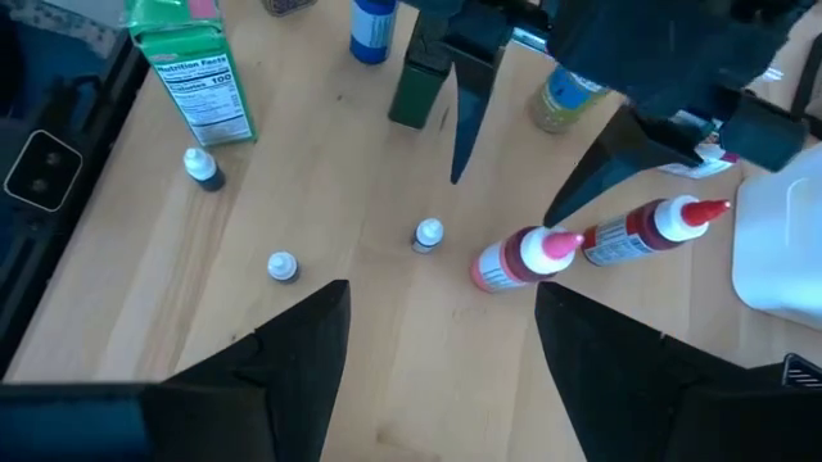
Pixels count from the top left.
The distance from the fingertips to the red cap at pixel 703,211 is 215 mm.
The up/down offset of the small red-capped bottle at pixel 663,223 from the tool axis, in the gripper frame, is 34 mm down.
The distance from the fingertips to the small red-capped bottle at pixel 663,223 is 217 mm.
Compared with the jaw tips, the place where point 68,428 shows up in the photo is lower.
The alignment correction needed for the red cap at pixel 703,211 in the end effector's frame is 163 mm right and 21 mm down.
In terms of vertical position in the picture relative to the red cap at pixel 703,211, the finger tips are further down.
